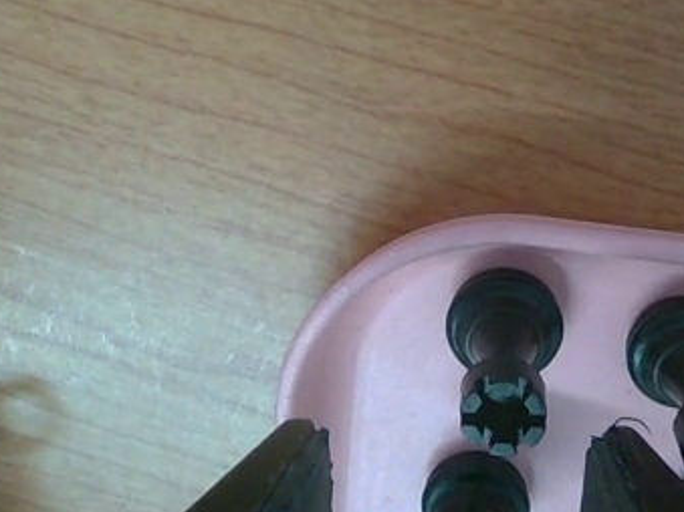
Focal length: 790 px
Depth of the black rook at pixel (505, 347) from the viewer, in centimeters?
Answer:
About 10.7 centimeters
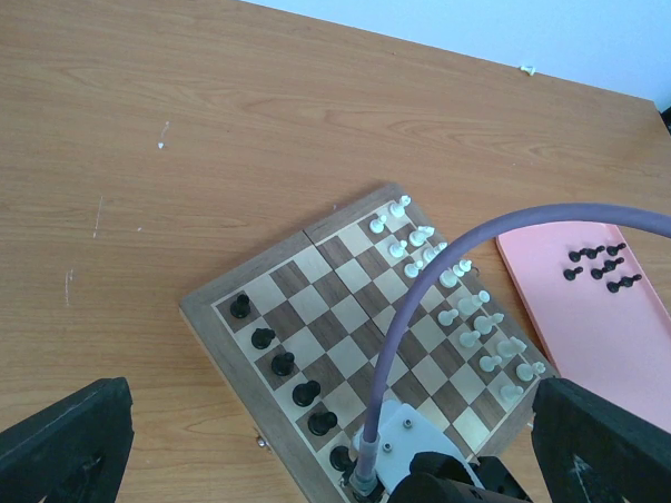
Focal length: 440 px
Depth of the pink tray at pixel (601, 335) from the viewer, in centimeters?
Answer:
About 54.5 centimeters
